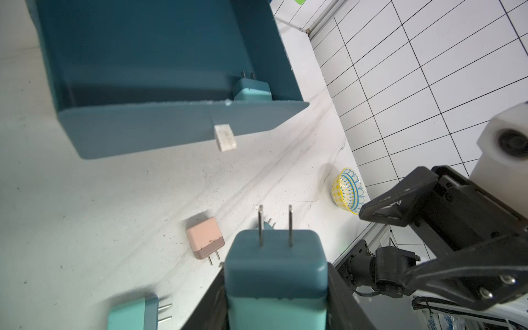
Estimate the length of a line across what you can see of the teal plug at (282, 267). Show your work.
True size ≈ 3.9 cm
Opposite edges: (224, 267), (327, 267)
Size in pixels = 327 - 224 = 103 px
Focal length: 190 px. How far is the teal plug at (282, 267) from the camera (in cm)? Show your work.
Distance = focal length · true size / size in pixels = 190 · 3.9 / 103 = 7.2 cm
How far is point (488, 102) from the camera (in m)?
0.467
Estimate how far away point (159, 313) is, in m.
0.239
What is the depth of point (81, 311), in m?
0.200
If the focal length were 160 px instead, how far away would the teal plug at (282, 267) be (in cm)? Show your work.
Distance = focal length · true size / size in pixels = 160 · 3.9 / 103 = 6.1 cm
